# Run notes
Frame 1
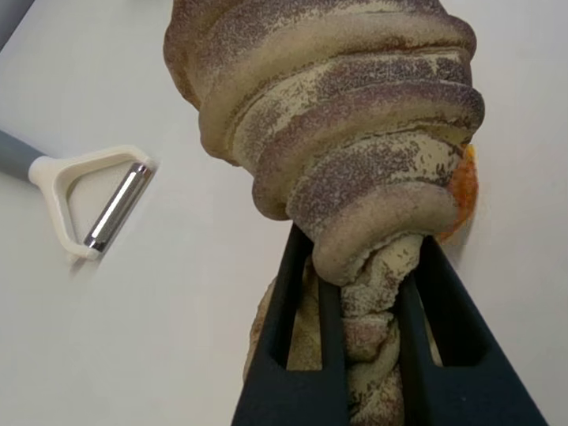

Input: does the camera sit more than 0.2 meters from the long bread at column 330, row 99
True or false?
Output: false
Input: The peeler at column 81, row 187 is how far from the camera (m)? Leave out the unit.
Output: 0.297
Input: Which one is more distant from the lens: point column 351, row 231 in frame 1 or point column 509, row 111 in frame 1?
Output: point column 509, row 111 in frame 1
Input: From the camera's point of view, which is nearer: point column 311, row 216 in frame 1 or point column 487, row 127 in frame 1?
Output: point column 311, row 216 in frame 1
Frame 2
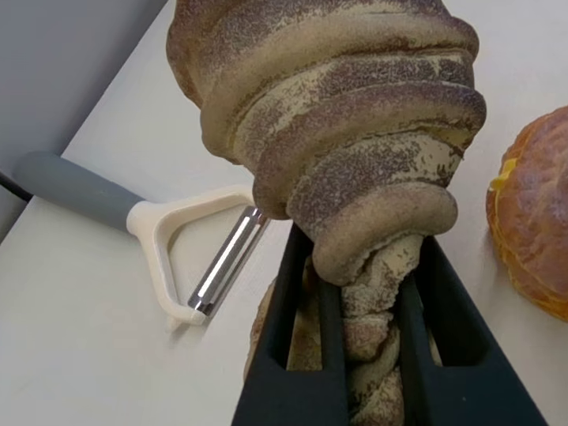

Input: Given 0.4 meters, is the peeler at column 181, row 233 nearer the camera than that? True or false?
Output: true
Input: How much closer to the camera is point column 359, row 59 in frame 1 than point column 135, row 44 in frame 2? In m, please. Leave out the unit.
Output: 0.261
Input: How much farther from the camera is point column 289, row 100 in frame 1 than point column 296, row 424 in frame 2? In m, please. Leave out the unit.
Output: 0.022
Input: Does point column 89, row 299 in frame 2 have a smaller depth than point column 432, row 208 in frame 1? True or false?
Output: false
